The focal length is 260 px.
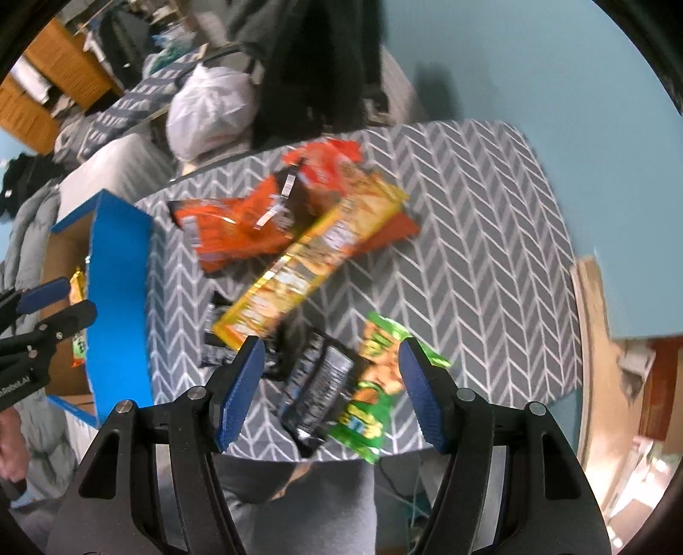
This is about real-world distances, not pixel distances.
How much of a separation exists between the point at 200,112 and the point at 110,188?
658mm

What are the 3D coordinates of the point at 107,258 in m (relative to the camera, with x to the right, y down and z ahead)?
(-0.278, -0.024, 0.242)

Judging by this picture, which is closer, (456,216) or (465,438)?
(465,438)

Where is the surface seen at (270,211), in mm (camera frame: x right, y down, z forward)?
(-52, -57, 223)

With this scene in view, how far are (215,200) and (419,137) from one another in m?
0.258

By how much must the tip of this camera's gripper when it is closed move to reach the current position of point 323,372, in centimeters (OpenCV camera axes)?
(-0.7, 4.5, 8.5)

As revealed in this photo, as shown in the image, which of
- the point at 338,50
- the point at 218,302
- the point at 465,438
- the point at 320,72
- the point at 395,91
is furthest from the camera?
the point at 395,91

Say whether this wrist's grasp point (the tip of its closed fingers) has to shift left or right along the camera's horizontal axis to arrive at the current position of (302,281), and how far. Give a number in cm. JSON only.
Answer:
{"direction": "left", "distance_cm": 2.5}

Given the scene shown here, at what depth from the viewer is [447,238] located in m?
0.265

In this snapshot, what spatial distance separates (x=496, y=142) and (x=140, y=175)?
1278 millimetres

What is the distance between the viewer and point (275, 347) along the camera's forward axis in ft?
0.840

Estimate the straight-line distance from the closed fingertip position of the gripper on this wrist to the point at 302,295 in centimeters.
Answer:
10.7

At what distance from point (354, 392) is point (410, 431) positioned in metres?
0.099

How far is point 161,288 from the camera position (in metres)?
0.311

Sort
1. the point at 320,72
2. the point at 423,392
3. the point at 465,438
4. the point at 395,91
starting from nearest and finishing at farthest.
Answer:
the point at 465,438
the point at 423,392
the point at 320,72
the point at 395,91

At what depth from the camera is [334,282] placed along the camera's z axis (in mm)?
275

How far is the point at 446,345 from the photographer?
9.63 inches

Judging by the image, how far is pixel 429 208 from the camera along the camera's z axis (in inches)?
10.83

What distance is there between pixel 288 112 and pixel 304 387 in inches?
16.74

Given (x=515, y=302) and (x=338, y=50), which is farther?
(x=338, y=50)

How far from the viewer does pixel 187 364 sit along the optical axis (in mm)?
283

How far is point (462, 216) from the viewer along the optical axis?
267 mm

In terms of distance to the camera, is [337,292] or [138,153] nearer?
[337,292]

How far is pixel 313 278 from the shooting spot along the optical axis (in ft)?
0.755

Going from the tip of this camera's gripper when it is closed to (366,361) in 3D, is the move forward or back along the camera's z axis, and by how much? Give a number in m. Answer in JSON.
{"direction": "forward", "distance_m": 0.070}

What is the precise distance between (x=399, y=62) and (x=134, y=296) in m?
0.973

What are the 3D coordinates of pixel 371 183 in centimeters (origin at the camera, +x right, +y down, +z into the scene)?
(3.7, -8.4, 22.7)
